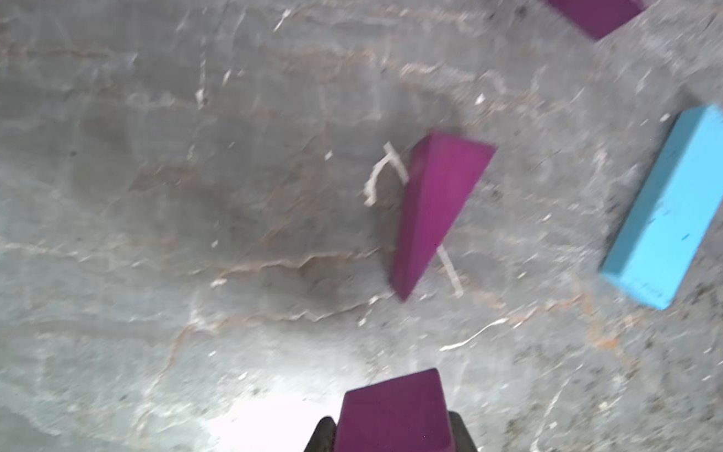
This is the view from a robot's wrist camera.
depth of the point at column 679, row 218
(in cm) 15.4
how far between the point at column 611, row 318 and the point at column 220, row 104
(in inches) 7.7
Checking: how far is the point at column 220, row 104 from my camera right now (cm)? 15.0
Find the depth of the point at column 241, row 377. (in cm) 15.1
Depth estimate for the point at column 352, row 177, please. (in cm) 15.5
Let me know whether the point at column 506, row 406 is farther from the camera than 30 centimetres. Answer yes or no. No
